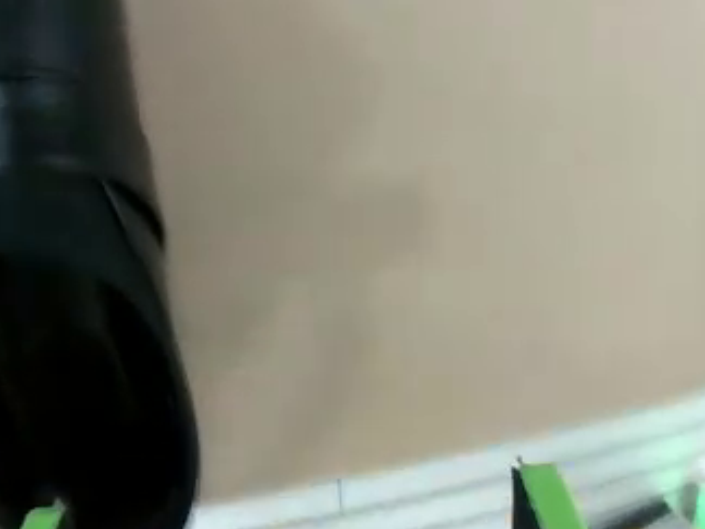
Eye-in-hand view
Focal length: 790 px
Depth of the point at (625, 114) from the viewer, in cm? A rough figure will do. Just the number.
30
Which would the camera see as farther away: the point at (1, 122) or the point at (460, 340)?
point at (460, 340)
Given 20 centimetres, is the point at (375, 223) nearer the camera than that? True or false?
false
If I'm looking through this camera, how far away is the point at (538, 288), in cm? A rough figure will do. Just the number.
31
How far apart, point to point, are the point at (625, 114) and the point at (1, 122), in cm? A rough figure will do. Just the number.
23
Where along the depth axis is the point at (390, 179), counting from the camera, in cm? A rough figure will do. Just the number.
28
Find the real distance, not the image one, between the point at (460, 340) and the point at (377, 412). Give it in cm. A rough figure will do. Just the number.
4
